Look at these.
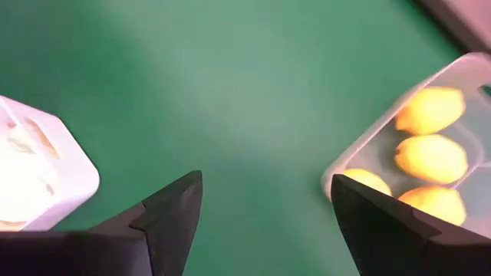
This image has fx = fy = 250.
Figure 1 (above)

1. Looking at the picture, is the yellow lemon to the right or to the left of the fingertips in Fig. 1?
Right.
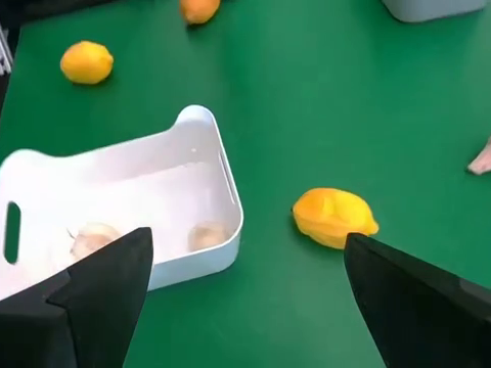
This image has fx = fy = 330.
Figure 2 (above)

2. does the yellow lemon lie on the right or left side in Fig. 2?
Left.
